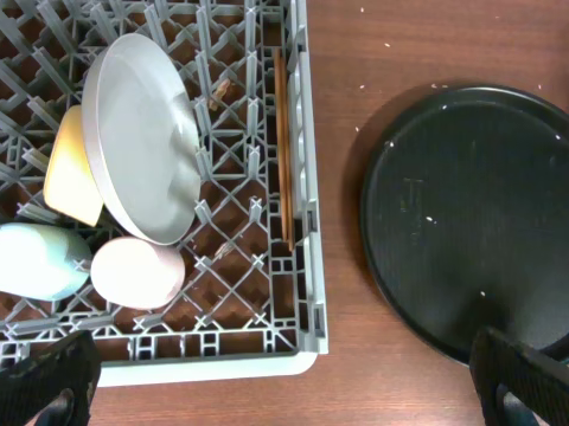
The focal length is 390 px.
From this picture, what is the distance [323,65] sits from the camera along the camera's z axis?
20.19 inches

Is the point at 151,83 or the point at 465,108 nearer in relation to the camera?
the point at 151,83

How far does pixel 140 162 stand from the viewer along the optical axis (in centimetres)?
35.7

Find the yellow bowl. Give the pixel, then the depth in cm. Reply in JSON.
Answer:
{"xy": [69, 180], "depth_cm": 33.7}

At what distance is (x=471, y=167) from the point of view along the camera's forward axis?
50.0cm

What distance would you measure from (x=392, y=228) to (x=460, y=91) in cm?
20.9

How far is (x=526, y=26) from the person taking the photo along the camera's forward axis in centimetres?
56.3

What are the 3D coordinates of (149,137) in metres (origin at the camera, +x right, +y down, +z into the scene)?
(-0.131, -0.073, 0.375)

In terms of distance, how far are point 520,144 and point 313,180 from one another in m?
0.331

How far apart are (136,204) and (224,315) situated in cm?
16.1

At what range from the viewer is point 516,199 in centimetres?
49.7

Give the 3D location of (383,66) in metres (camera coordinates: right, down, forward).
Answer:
(0.135, -0.200, 0.523)

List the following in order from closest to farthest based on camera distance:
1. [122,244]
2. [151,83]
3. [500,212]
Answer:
[122,244] < [151,83] < [500,212]

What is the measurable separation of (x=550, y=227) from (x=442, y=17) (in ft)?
1.084

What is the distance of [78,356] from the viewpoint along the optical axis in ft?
0.285

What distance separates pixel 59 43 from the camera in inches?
18.30

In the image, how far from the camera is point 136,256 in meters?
0.334

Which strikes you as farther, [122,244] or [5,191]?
[5,191]
